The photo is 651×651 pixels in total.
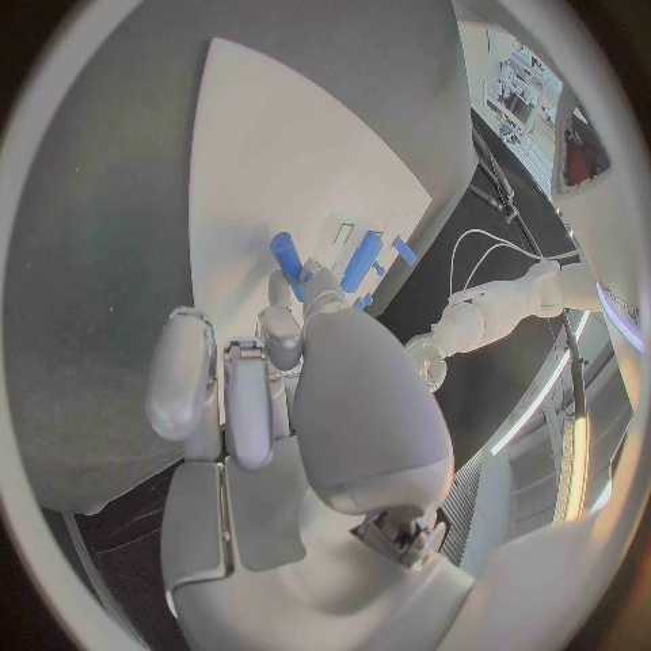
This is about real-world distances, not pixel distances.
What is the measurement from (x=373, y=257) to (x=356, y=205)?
1.96 inches

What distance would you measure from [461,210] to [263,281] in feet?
2.64

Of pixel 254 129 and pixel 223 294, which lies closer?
pixel 254 129

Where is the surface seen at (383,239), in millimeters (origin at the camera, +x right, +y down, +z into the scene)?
(95, -101, 250)

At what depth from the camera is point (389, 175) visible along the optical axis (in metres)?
0.16

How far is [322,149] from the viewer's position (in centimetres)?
9.6

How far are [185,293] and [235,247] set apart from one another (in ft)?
0.14

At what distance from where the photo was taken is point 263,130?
0.07 m

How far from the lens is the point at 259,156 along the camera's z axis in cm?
7.7

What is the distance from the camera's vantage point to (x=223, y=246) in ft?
0.32

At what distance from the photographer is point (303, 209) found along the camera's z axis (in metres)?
0.12

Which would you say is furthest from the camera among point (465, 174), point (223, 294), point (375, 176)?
point (465, 174)

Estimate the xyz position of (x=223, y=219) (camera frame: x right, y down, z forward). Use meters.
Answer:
(-0.052, -0.046, 0.086)

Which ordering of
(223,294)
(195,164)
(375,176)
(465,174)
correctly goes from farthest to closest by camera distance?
(465,174) > (375,176) > (223,294) > (195,164)

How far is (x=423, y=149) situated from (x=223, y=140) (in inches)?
8.92

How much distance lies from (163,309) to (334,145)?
14.1 cm

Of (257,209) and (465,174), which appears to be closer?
(257,209)

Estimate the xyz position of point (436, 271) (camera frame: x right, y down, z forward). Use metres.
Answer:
(0.508, -0.184, 0.690)

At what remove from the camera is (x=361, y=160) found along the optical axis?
12.3cm

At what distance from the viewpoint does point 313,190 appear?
0.378ft

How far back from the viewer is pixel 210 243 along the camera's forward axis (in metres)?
0.09

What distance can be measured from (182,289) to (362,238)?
16.1 centimetres

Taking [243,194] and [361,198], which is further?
[361,198]
